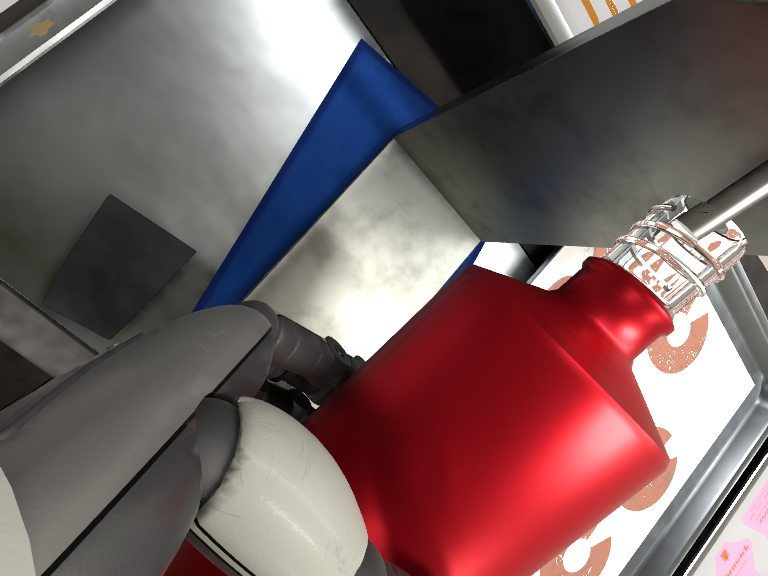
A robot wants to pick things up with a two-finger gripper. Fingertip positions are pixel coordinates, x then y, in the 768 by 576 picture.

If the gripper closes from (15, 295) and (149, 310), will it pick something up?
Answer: No

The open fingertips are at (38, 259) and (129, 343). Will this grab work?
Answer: Yes

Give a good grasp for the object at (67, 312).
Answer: [[49, 240], [166, 313]]

